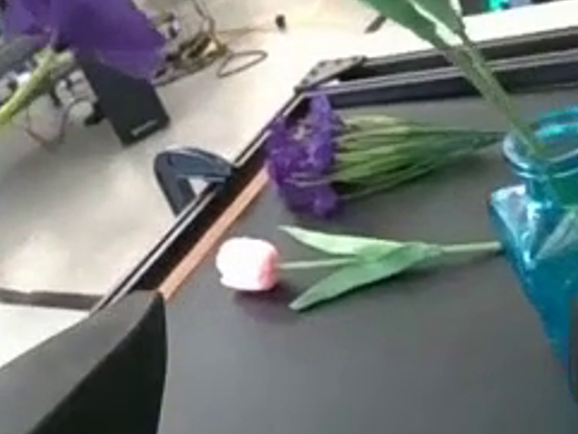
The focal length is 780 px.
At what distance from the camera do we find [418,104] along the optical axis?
0.703 m

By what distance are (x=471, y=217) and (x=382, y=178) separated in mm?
107

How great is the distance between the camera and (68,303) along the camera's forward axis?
8.733 feet

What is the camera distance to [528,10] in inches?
31.16

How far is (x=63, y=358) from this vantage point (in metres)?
0.082

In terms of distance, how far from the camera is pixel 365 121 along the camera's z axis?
0.642 m

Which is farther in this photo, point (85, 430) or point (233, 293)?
point (233, 293)

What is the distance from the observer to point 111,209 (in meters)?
3.185

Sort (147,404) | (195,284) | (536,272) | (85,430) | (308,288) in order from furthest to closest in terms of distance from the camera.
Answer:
(195,284) > (308,288) > (536,272) > (147,404) > (85,430)

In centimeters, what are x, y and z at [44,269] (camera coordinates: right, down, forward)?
(-92.0, 19.7, 295.3)

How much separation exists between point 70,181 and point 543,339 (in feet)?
11.125

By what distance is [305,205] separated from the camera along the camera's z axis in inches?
24.93

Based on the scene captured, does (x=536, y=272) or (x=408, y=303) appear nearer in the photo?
(x=536, y=272)

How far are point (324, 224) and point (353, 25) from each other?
348.6cm

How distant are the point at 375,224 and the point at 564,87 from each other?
0.205 metres

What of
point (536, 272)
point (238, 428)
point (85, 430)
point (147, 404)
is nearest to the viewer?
point (85, 430)

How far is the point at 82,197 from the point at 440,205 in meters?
3.002

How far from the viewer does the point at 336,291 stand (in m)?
0.518

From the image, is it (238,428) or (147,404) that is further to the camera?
(238,428)

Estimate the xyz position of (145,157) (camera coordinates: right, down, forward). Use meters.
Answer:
(-0.641, -0.270, 3.493)

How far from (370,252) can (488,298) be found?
92 millimetres

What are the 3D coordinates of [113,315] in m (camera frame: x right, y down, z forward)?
(-0.021, 0.012, 0.096)

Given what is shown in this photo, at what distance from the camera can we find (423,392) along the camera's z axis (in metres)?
0.417
